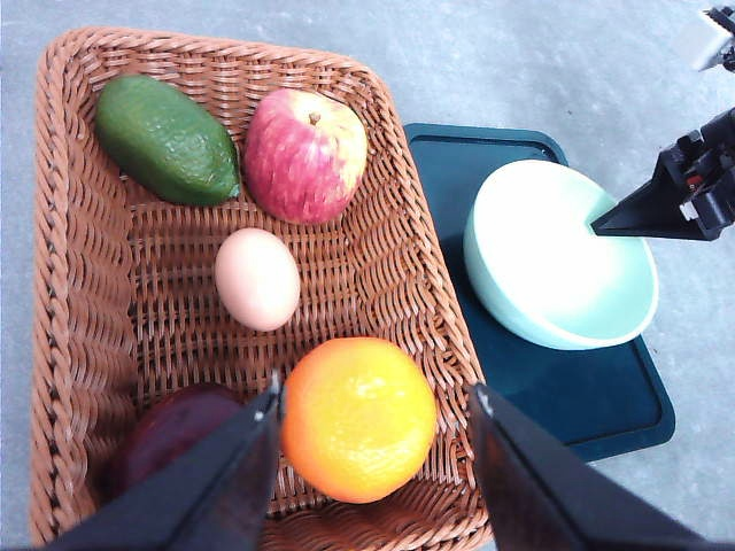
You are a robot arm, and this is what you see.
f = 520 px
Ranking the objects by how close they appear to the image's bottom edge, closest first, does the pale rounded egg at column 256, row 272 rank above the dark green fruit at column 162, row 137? yes
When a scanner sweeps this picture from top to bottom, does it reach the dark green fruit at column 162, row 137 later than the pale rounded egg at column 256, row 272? no
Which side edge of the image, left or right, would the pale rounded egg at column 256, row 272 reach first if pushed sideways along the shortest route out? left
